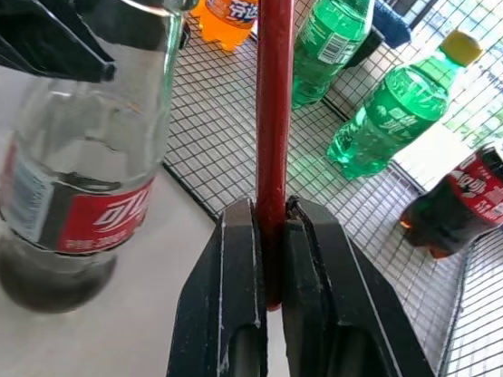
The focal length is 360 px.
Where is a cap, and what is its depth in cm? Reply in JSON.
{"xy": [460, 47], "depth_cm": 27.6}
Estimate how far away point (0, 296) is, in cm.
17.3
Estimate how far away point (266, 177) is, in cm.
8.1
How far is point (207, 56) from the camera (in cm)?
39.1
